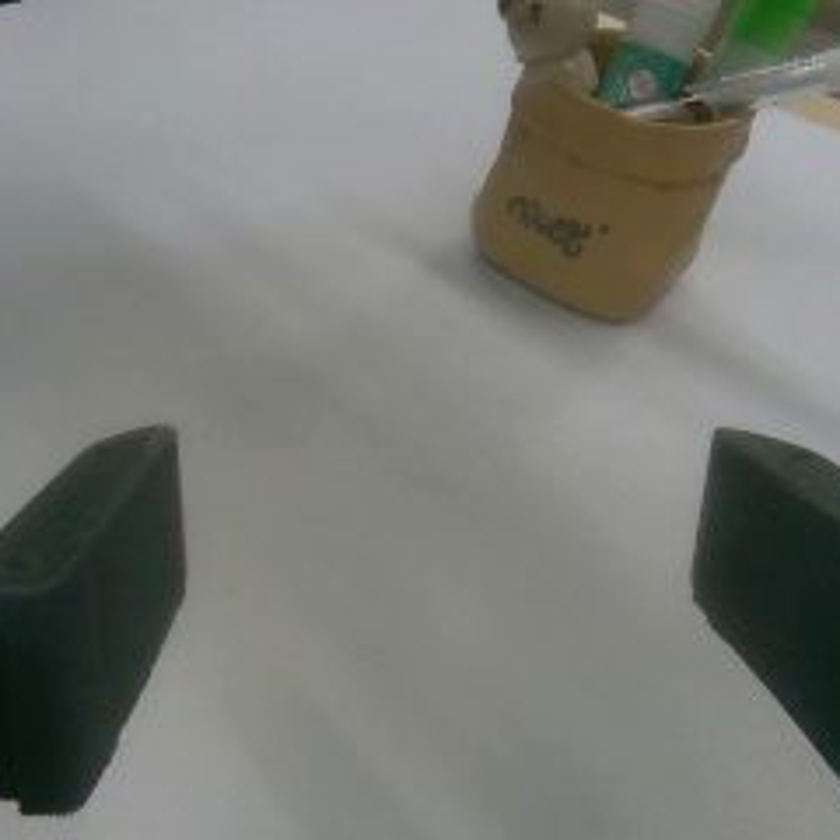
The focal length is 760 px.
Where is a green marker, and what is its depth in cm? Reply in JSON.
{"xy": [754, 40], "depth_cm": 22.8}
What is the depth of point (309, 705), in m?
0.180
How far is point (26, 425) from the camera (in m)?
0.235
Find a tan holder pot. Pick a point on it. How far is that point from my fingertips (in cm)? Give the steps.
Where the fingertips would meet: at (430, 464), depth ~ 11.2 cm
Tan holder pot: at (600, 190), depth ~ 24.5 cm
Forward = object depth - fingertip depth = 24.5 - 11.2 = 13.3 cm
Right of the fingertips ~ 6.5 cm
Down from the fingertips ~ -8.0 cm
Distance = sqrt(forward**2 + right**2 + down**2) = sqrt(13.3**2 + 6.5**2 + (-8.0)**2) = 16.8 cm
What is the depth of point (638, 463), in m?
0.235
